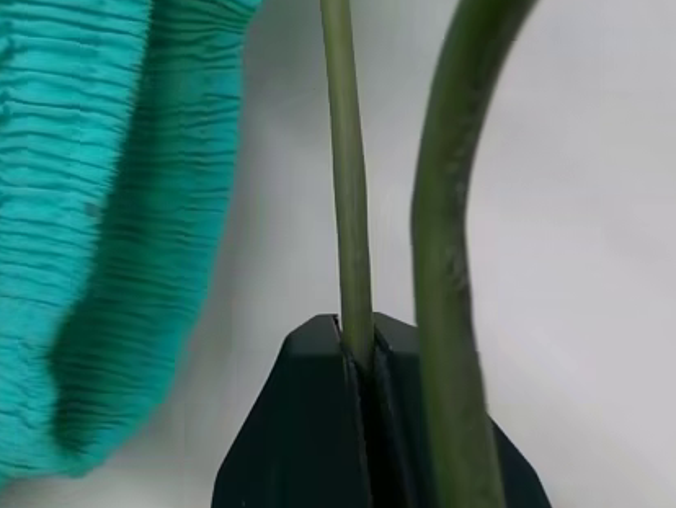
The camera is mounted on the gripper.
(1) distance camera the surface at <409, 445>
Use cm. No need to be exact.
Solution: 7 centimeters
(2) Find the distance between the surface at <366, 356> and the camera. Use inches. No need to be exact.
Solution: 3 inches
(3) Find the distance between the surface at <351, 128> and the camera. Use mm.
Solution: 83 millimeters
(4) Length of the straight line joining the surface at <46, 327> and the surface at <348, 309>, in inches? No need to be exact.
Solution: 2 inches
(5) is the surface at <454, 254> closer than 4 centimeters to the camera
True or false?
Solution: false
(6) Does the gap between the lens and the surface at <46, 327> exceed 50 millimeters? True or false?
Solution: true
